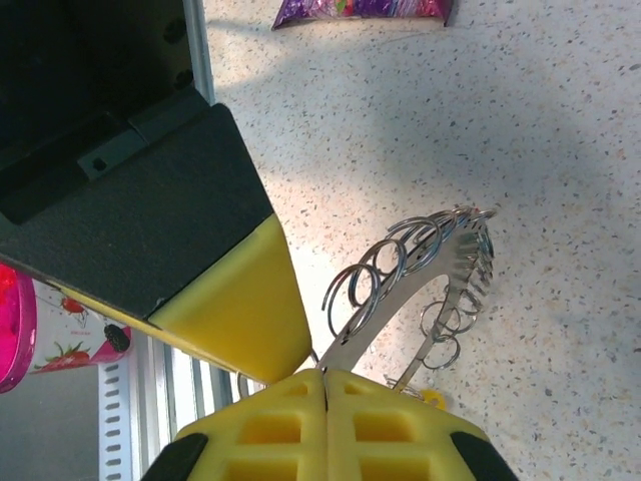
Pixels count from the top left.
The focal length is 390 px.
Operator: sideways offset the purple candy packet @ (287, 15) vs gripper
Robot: 0.033 m to the left
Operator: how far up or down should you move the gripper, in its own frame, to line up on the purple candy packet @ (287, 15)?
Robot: 0.102 m up
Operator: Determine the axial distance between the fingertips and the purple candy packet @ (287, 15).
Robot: 0.333 m
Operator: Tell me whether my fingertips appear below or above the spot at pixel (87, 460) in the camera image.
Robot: above
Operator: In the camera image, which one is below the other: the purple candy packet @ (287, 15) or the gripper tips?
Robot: the gripper tips
